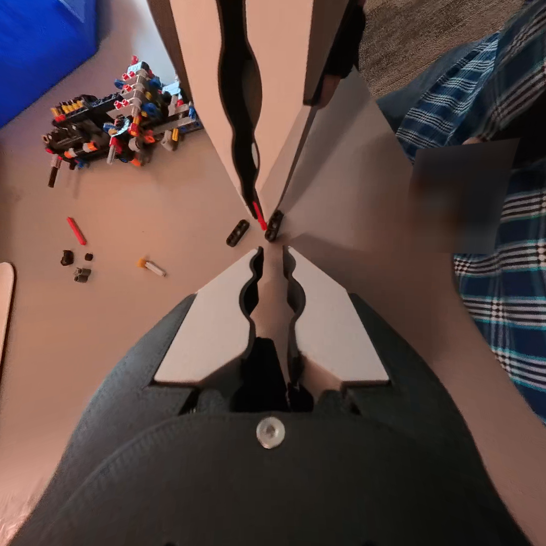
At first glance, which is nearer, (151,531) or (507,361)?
(151,531)

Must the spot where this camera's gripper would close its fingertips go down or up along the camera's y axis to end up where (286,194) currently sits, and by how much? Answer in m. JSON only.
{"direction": "up", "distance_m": 0.043}

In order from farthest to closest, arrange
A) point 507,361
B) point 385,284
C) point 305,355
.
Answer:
point 385,284 > point 507,361 > point 305,355

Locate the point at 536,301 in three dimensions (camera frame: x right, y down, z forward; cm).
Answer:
(9.4, 1.0, 8.2)

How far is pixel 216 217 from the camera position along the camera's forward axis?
18.8 cm

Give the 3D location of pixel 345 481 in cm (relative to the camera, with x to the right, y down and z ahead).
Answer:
(1.3, 3.9, 4.3)

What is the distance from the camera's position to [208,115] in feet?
0.371

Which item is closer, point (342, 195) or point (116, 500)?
point (116, 500)

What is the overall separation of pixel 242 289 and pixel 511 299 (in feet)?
0.354

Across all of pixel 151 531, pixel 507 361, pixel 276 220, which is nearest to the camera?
pixel 151 531

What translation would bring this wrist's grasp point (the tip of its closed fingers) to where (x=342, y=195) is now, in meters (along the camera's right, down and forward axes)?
(0.046, -0.037, 0.003)

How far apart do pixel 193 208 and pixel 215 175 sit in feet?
0.114

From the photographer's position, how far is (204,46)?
9.6cm

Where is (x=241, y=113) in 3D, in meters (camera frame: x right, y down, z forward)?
(-0.016, -0.079, 0.114)

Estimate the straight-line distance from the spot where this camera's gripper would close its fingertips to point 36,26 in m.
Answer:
0.405

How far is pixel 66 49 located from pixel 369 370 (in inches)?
19.26

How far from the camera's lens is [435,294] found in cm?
12.6

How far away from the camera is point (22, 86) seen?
0.324 m

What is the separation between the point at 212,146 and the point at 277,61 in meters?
0.133

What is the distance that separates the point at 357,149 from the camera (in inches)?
6.15

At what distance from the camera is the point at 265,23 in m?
0.082

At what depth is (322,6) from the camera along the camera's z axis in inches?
2.89

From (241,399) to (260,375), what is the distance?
2.1 cm

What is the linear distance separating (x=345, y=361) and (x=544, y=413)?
10.1cm

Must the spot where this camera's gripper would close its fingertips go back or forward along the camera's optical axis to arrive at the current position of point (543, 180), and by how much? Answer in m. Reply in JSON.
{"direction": "back", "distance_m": 0.072}

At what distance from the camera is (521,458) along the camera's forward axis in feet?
0.338

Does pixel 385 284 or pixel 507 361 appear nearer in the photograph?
pixel 507 361
